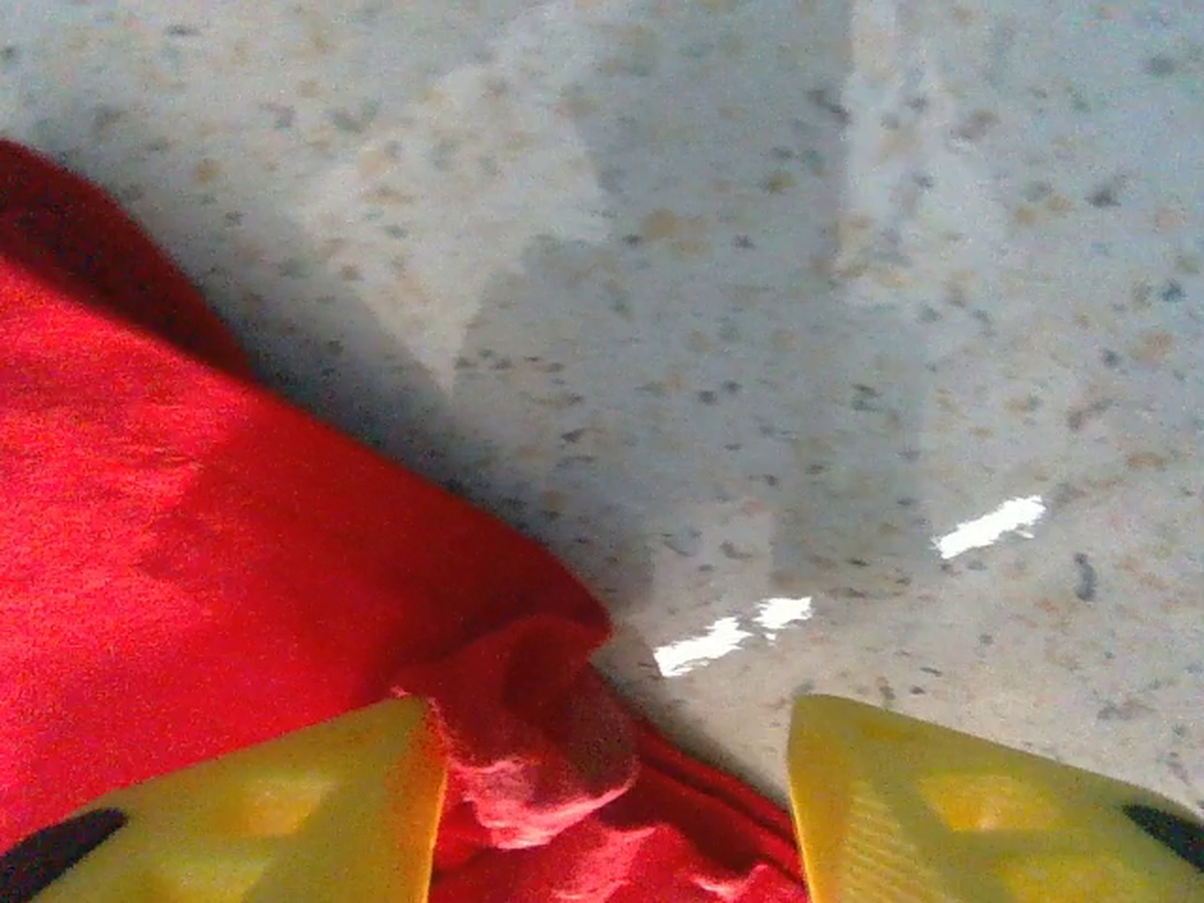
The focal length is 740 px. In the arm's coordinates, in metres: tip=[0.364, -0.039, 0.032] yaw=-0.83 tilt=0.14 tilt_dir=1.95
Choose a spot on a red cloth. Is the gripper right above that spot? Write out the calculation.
Red cloth: pixel (228, 578)
Going straight down, the gripper lands at: (632, 631)
Offset right in the image ≈ -0.063 m
Offset up in the image ≈ 0.007 m
Image right, in the arm's axes = (cos(yaw), sin(yaw)) = (cos(-0.83), sin(-0.83)) = (0.675, -0.738)
Image up, in the arm's axes = (-sin(yaw), cos(yaw)) = (0.738, 0.675)
Move = offset right × image right + offset up × image up = -0.063 × (0.675, -0.738) + 0.007 × (0.738, 0.675) = (-0.037, 0.051) m
Target = tip + move = (0.364, -0.039) + (-0.037, 0.051) = (0.327, 0.012) m
Length of the move = √((-0.037)² + 0.051²) = 0.063 m
Lined up (within 0.02 m)? 0.063 ≥ 0.02, so no
